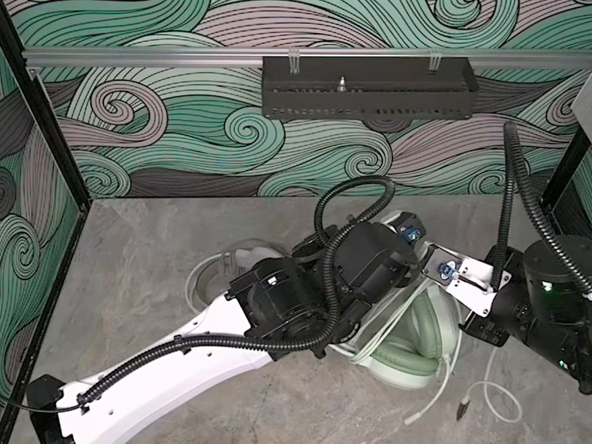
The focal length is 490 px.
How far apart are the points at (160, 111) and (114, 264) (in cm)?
36.3
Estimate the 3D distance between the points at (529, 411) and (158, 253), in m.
0.832
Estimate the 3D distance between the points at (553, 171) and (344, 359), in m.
0.882
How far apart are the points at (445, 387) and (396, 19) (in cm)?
68.9
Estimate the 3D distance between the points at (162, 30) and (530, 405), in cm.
99.7
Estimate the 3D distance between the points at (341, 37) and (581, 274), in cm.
75.2
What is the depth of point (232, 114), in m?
1.112
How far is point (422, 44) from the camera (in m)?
0.985
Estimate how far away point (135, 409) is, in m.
0.412
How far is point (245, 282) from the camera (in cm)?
44.7
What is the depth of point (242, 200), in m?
1.259
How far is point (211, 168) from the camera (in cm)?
124.9
